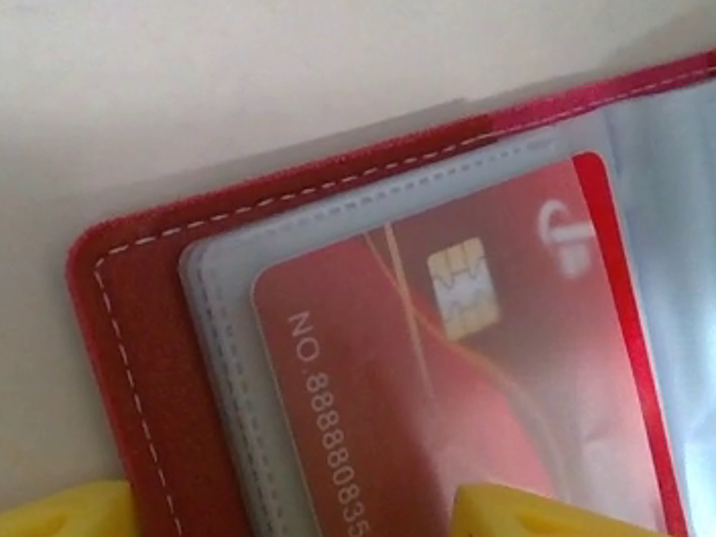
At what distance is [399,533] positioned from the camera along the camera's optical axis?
9.4 centimetres

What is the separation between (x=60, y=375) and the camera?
0.282 ft

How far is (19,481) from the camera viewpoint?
8.5 cm

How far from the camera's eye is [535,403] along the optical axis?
0.104m

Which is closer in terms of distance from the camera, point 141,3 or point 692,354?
point 141,3

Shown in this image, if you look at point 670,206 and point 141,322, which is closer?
point 141,322

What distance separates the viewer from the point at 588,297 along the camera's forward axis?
10.8 cm

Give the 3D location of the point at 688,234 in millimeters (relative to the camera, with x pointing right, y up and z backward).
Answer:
(47, 5, -119)

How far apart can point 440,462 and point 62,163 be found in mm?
55

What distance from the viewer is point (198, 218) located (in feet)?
0.290

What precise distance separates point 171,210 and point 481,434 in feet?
0.150

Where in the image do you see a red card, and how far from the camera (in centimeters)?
(446, 393), 9.7 centimeters

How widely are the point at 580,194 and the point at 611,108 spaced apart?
0.015 meters

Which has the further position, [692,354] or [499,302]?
[692,354]

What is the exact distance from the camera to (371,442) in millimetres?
92

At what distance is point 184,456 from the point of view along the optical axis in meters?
0.087

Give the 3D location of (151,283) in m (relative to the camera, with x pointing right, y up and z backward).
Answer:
(-0.022, -0.002, -0.085)
